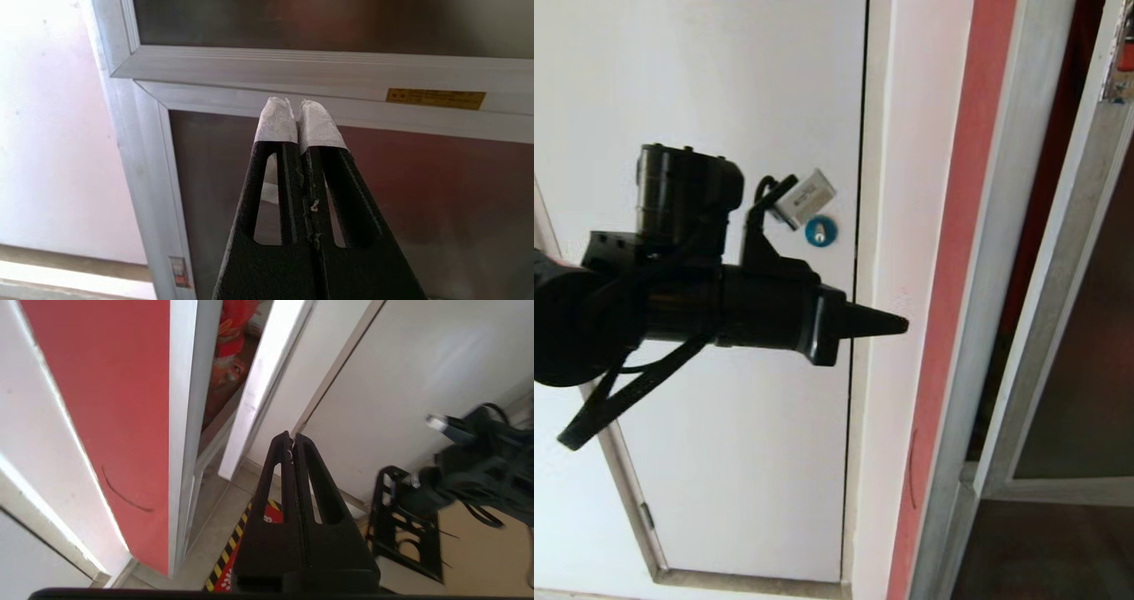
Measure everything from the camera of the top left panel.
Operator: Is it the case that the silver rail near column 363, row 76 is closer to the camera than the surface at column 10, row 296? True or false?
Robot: true
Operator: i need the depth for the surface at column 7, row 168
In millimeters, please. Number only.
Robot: 905
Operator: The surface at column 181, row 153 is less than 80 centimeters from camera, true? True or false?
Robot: true
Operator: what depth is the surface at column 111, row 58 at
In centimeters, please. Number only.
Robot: 42.6
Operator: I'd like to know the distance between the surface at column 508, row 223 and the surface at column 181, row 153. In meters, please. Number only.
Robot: 0.393
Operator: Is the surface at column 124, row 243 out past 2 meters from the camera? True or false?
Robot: false
